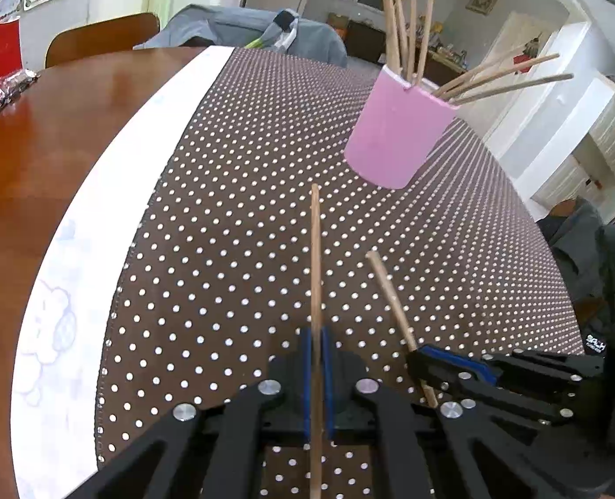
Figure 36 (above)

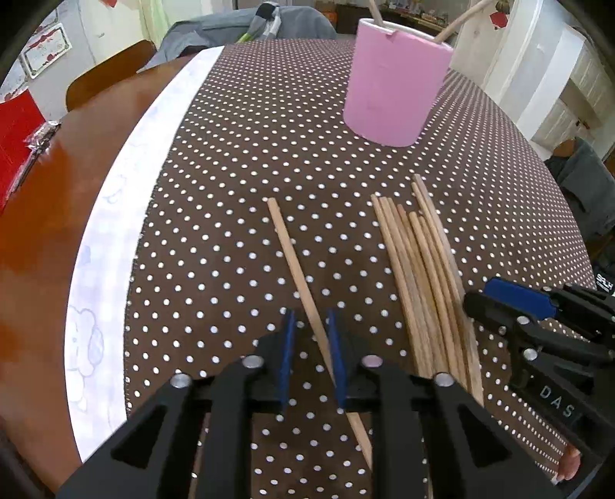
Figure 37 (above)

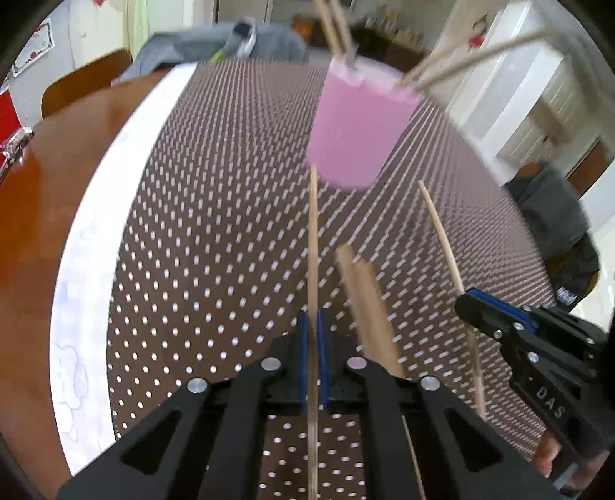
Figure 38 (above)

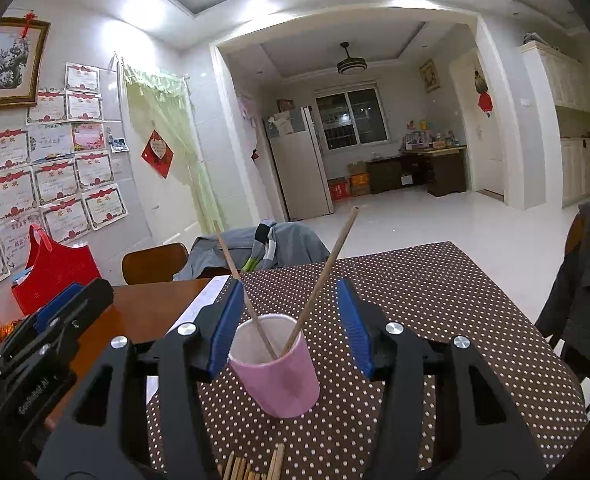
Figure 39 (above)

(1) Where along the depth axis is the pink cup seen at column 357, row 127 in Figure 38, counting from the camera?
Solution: Close to 0.170 metres.
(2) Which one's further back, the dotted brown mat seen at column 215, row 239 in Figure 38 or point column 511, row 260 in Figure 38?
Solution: The farther one is point column 511, row 260 in Figure 38.
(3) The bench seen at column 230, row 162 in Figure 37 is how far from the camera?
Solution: Its depth is about 0.166 metres.
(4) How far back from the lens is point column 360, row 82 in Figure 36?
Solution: Estimated at 0.450 metres.
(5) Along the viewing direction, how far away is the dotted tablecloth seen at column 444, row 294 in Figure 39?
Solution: It's 0.345 metres away.
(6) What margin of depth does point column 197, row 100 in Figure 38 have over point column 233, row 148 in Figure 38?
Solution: 0.039 metres farther.
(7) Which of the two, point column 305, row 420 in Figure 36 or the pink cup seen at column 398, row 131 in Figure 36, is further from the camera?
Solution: It would be the pink cup seen at column 398, row 131 in Figure 36.
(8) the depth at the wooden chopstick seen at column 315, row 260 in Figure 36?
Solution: 0.167 metres, roughly.
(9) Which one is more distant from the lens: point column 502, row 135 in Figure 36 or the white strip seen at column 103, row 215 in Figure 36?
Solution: Point column 502, row 135 in Figure 36, I'd say.
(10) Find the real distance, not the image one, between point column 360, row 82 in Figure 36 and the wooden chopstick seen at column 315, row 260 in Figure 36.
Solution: Straight line: 0.446 metres.
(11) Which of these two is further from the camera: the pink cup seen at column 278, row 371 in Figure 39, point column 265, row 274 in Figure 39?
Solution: Point column 265, row 274 in Figure 39.
